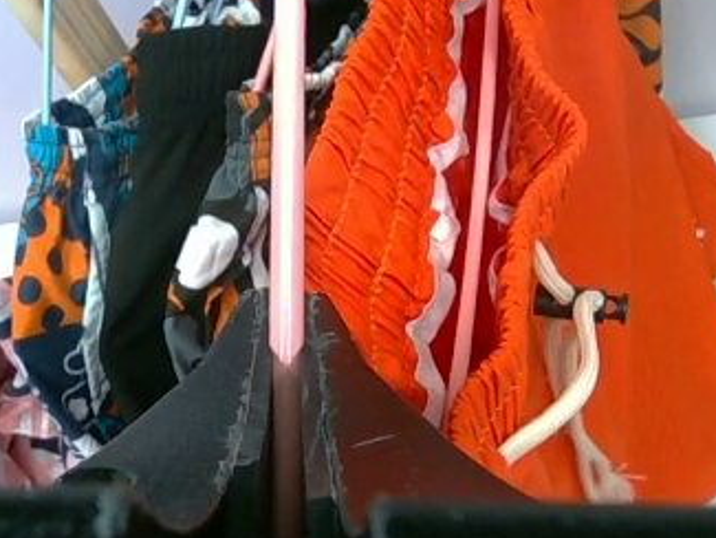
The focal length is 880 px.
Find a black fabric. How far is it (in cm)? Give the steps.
Position in the image: (186, 69)
Endpoints: (110, 385), (205, 27)
Size in the image = √((205 - 110)² + (385 - 27)²) = 370 px
Actual size ≈ 14.1 cm
Distance from the camera = focal length · actual size / size in the image = 880 · 14.1 / 370 = 33.5 cm
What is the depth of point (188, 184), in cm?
33.2
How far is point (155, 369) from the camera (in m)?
0.339
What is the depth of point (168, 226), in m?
0.331
